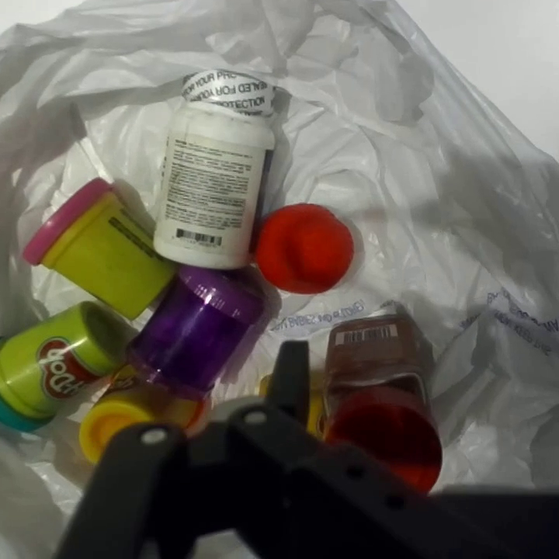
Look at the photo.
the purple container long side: 5.8 centimeters
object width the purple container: 4.0 centimeters
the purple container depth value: 25.2 centimeters
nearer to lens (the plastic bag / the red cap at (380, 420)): the red cap
